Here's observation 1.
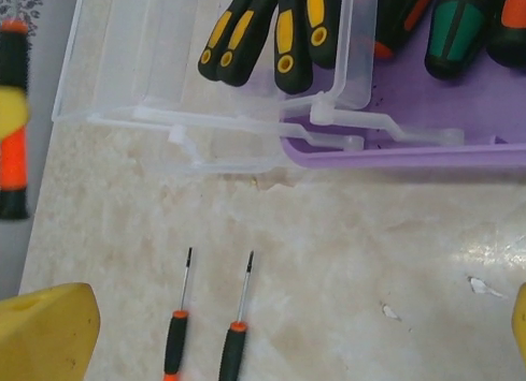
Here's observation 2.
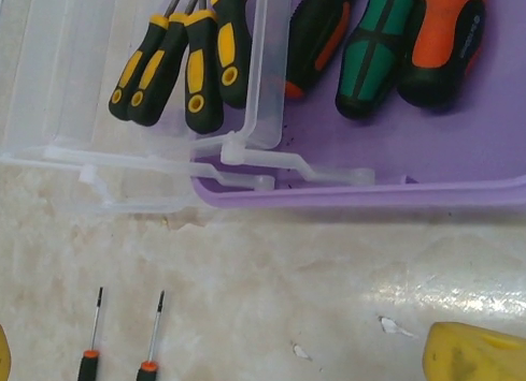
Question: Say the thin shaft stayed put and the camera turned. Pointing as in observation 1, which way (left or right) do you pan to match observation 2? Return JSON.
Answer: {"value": "right"}

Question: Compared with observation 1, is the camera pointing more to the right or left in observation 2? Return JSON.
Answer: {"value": "right"}

